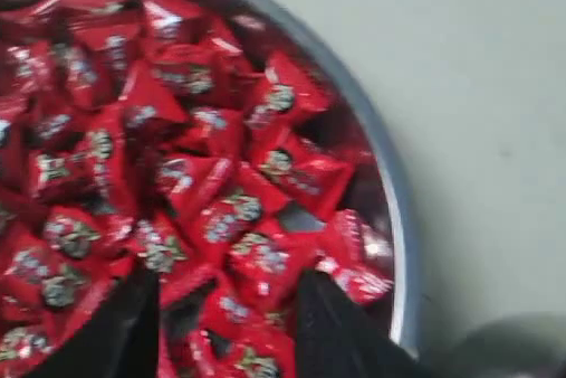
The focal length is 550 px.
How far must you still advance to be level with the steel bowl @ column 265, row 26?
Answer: 12.5 cm from the fingertips.
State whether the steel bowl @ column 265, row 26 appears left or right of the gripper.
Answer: My answer: right.
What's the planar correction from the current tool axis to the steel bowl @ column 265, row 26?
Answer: The gripper should go 1.5 cm to the right and 4.6 cm up.
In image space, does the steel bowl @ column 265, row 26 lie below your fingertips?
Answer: No.
